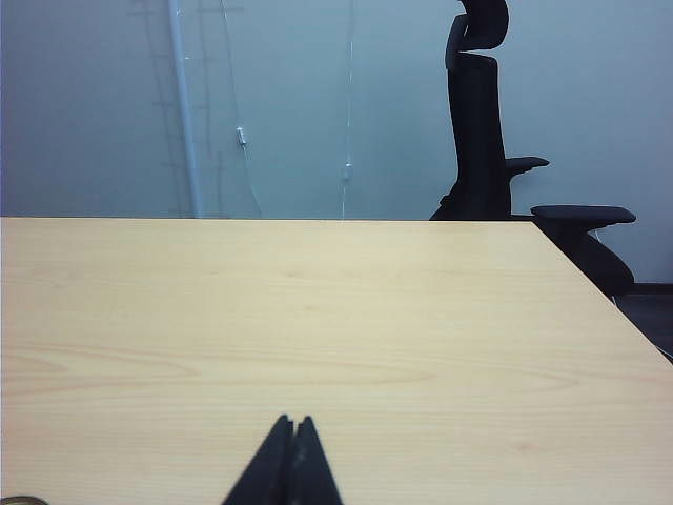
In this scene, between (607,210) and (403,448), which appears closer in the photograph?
(403,448)

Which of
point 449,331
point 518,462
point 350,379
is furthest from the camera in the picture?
point 449,331

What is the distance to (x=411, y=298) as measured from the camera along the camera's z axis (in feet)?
1.721

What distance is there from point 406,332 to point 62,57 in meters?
1.863

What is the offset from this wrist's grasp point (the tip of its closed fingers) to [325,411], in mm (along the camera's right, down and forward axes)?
(-4, 84, 264)

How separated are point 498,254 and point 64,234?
0.610 meters

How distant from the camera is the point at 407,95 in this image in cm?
180.2

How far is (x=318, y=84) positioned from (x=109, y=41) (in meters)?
0.761

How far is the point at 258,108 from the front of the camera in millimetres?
1831

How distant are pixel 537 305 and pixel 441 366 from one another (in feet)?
0.537

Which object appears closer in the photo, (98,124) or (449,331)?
(449,331)

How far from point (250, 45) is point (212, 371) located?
5.235ft

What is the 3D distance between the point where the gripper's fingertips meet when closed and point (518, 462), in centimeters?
27.5

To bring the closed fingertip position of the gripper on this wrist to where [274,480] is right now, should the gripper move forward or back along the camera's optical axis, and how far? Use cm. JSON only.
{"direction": "back", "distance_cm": 1.7}

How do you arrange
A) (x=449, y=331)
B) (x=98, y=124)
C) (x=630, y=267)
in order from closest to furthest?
(x=449, y=331) < (x=98, y=124) < (x=630, y=267)

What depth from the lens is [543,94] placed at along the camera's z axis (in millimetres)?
1781

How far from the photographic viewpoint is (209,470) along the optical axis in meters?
0.309

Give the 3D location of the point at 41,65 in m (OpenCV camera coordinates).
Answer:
(-1.109, -0.683, 1.765)

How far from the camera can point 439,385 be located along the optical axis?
1.274 feet

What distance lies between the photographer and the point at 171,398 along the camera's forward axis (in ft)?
1.219

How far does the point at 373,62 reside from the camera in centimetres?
175.6

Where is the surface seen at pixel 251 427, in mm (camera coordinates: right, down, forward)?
(-65, 127, 344)

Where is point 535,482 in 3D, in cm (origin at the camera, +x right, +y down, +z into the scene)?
(12.2, 14.6, 30.4)

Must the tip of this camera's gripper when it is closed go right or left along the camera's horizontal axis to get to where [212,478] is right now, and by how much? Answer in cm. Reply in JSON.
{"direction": "left", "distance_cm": 7.3}

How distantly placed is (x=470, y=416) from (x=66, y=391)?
31.2cm

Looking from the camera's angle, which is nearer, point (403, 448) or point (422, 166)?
point (403, 448)

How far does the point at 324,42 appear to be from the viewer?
5.678 ft
